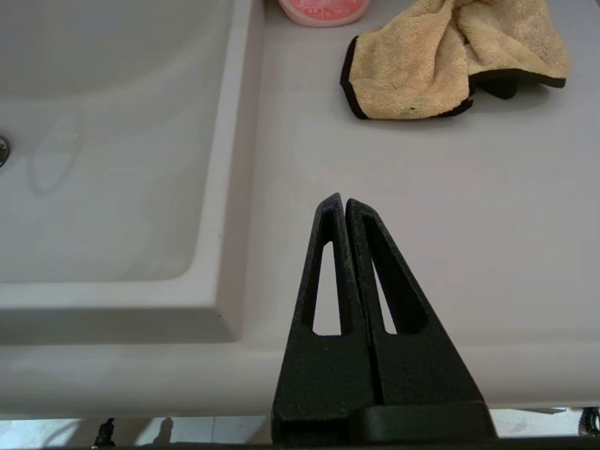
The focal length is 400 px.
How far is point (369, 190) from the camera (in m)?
0.296
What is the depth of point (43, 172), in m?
0.377
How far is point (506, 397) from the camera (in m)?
0.225
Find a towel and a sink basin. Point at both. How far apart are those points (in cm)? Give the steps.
Towel: at (457, 45), depth ≈ 32.1 cm
Sink basin: at (82, 247), depth ≈ 31.7 cm
Difference in the image plane ≈ 34.0 cm
Depth difference = 32.1 − 31.7 = 0.4 cm
Straight-line distance = √(difference in the image plane² + depth difference²) = √(34.0² + 0.4²) = 34.0 cm
